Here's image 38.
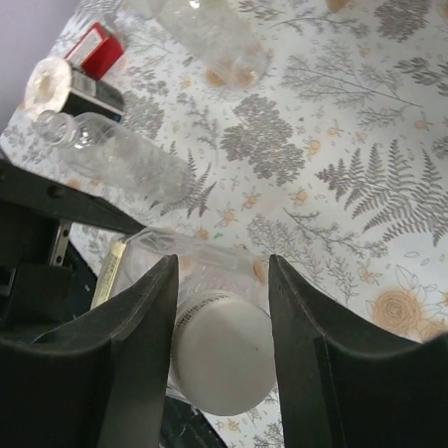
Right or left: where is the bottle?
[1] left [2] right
1

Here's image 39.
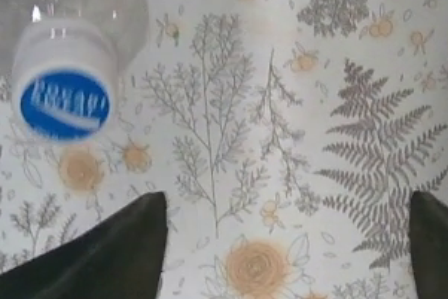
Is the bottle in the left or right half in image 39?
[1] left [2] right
1

